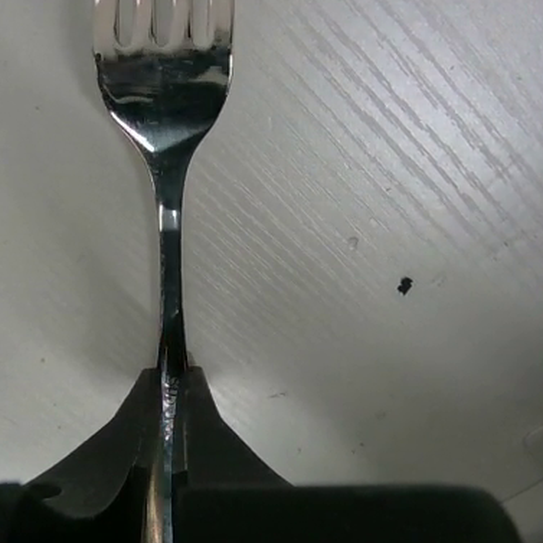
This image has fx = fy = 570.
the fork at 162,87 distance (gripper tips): 7.2 centimetres.
